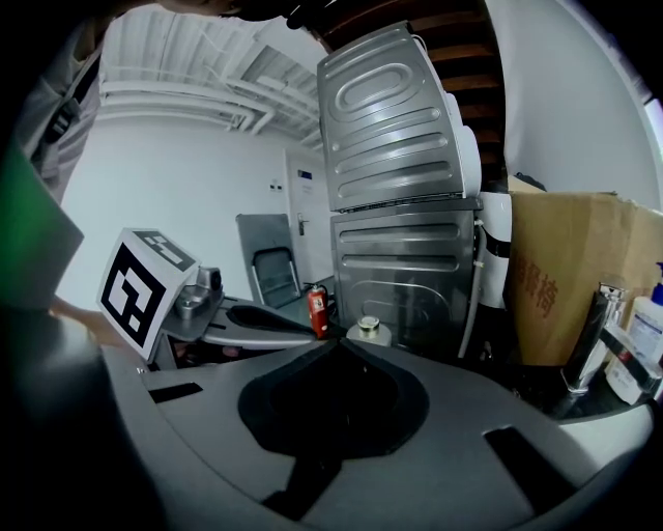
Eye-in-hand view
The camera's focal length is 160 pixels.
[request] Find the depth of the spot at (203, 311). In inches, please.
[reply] Maybe 4.0 in.
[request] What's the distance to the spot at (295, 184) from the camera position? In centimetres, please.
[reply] About 209.6 cm.
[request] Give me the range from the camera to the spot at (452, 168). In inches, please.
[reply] About 13.0 in from the camera.
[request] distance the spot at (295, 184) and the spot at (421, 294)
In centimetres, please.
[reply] 224.4 cm or so.
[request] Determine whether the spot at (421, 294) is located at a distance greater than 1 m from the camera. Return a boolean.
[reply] false
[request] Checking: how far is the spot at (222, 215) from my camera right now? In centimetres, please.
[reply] Close to 136.0 cm.
